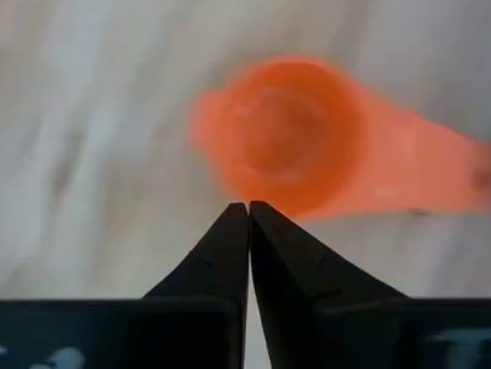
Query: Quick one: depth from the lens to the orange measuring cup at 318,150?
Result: About 17.3 centimetres.
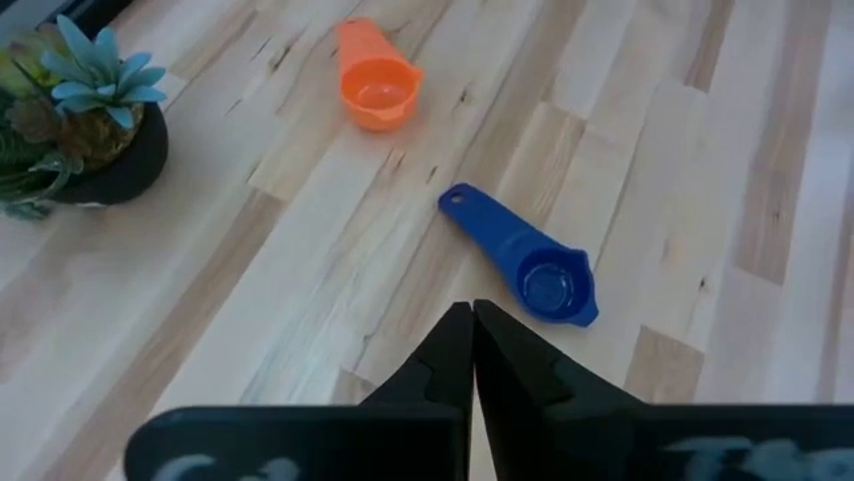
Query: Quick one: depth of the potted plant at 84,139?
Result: About 24.0 centimetres.
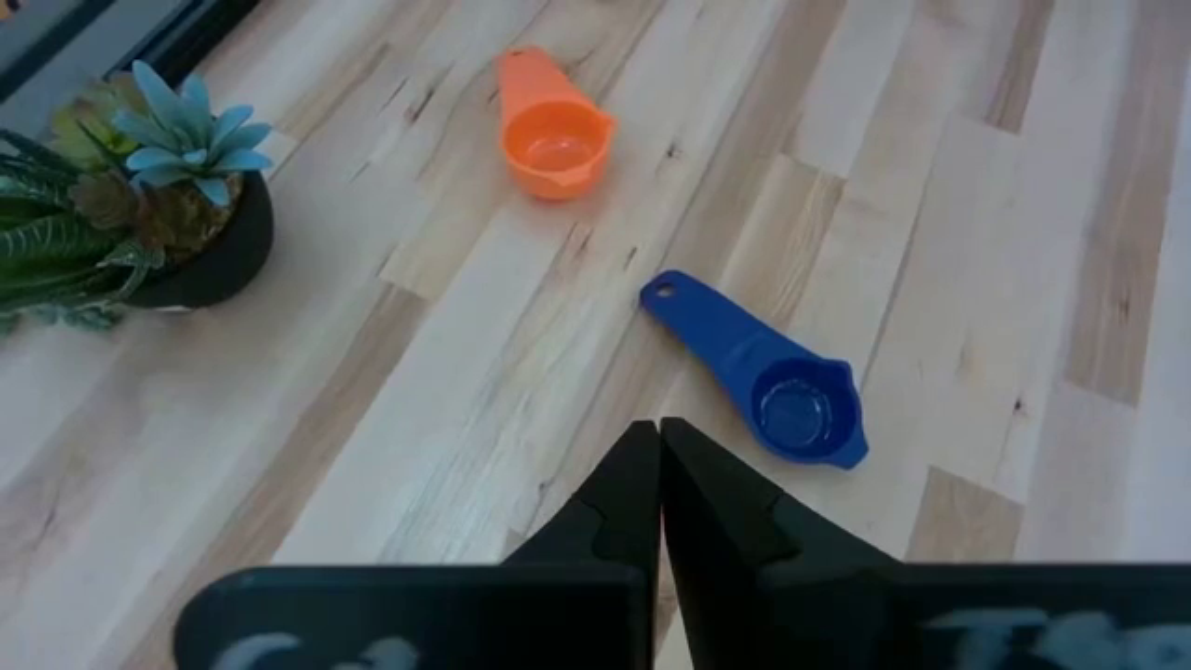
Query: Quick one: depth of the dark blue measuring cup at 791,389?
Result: About 29.8 centimetres.
